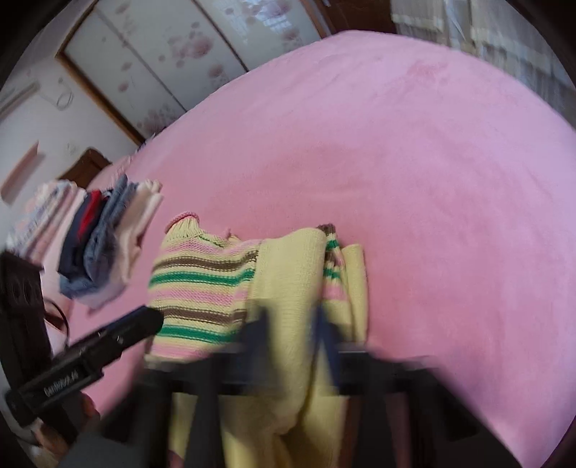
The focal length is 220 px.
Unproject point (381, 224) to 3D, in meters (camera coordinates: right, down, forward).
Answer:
(0.071, -0.018, 0.157)

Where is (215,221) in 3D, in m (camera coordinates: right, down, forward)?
(-0.089, -0.032, 0.259)

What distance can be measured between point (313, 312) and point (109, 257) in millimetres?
386

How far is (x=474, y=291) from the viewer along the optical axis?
0.100m

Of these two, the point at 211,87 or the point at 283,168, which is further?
the point at 211,87

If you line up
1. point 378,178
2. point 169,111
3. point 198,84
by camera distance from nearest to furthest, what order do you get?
point 378,178 < point 198,84 < point 169,111

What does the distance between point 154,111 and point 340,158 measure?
2.309 metres

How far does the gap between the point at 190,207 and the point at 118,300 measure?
0.760 ft

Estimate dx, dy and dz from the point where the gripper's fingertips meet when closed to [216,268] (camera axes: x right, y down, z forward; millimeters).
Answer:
(-53, -22, 26)

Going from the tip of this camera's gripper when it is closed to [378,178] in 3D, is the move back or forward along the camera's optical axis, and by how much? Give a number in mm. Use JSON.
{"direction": "forward", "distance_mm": 49}

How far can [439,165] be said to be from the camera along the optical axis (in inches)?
5.95

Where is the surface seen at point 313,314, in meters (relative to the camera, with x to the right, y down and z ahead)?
(0.013, 0.034, 0.111)

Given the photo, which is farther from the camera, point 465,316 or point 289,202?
point 289,202

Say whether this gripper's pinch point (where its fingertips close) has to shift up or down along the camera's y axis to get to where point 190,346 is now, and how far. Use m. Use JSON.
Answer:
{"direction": "down", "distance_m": 0.028}

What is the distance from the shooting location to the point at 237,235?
0.735ft

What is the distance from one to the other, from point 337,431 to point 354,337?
0.191ft

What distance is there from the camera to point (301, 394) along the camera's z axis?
9.1 centimetres

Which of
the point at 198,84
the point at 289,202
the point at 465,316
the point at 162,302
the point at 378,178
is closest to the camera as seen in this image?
the point at 465,316

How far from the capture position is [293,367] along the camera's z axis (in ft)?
0.314

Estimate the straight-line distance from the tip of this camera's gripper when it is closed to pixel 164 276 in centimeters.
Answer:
10.1

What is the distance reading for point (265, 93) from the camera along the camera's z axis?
1.590ft

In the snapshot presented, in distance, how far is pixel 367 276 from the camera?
14.4 centimetres

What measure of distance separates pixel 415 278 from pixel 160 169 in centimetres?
72.0

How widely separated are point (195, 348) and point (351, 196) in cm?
16.9

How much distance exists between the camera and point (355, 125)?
231 millimetres

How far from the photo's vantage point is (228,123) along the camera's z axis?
0.464 meters

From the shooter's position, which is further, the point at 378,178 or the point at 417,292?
the point at 378,178
